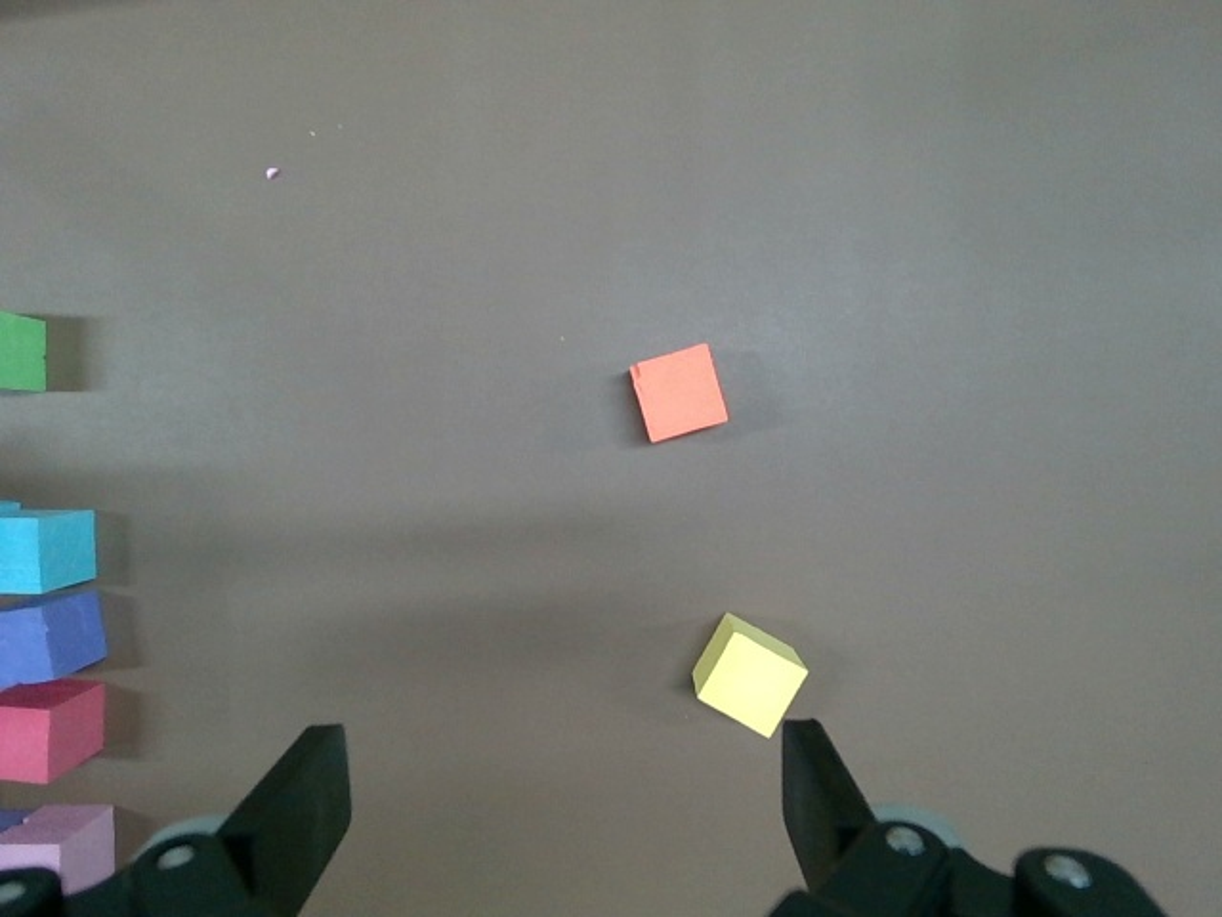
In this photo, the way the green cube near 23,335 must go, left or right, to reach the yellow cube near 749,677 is right.
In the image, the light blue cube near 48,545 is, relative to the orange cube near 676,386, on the left.
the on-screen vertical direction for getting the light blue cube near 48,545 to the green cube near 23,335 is up
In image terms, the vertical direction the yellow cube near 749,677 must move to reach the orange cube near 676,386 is up.
